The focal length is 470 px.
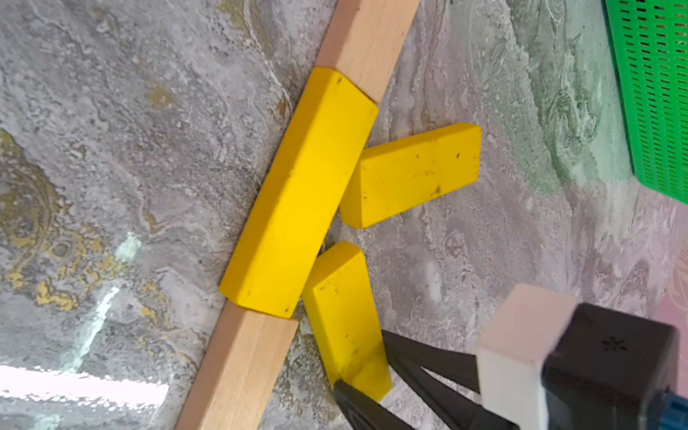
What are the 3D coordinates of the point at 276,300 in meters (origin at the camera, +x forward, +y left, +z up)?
(0.186, 0.027, -0.032)

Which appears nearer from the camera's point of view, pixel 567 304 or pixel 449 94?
pixel 567 304

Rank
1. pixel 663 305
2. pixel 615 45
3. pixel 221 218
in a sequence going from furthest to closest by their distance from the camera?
pixel 663 305 > pixel 615 45 > pixel 221 218

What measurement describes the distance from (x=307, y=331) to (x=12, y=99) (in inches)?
5.74

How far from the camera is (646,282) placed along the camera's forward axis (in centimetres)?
65.0

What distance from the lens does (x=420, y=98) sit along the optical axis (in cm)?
23.8

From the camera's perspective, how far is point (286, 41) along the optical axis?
0.18m

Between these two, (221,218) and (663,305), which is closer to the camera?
(221,218)

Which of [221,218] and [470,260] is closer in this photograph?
[221,218]

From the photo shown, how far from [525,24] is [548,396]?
225mm

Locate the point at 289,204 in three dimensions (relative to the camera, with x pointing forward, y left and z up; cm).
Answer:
(18.0, 2.1, 0.3)

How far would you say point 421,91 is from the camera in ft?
0.78

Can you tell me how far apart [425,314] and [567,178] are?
18.4cm

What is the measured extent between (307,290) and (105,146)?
3.74 inches

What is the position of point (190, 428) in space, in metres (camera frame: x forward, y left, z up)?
(0.179, 0.059, -0.077)

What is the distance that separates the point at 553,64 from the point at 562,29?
22 mm

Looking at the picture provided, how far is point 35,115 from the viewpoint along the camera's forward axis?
0.13 m

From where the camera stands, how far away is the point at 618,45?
35.8 centimetres

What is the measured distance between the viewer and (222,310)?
0.619ft

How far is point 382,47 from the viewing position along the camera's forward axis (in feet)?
0.63

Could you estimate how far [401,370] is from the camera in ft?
0.80

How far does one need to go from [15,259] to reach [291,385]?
0.13 meters

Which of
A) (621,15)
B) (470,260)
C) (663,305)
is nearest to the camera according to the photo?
(470,260)
